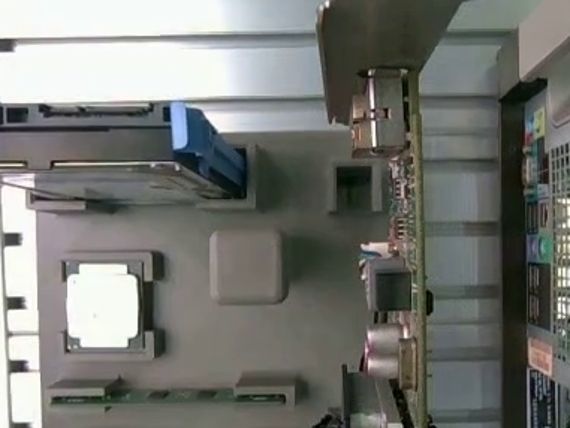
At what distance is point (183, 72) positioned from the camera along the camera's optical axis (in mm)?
384

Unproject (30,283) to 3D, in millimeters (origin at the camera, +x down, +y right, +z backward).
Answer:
(44, -158, -385)

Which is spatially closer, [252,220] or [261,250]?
[261,250]

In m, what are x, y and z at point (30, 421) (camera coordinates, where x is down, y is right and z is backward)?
(0.132, -0.161, -0.381)

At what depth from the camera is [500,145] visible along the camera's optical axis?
1.145 ft

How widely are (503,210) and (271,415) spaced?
0.622 feet

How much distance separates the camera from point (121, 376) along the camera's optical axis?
368 millimetres

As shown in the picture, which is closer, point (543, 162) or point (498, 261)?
point (543, 162)

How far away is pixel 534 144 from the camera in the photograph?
32.8 centimetres

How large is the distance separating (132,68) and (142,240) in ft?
0.355

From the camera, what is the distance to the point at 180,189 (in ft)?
0.960

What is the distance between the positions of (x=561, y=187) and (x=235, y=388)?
0.695 feet

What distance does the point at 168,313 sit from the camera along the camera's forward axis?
1.208ft

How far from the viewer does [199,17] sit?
0.385 meters

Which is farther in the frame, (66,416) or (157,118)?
(66,416)

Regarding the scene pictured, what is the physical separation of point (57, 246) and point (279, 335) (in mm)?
146

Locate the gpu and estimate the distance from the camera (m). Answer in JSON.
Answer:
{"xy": [397, 285], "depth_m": 0.123}

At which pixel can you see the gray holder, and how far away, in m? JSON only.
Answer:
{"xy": [247, 352], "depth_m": 0.365}

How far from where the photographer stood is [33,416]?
381 mm
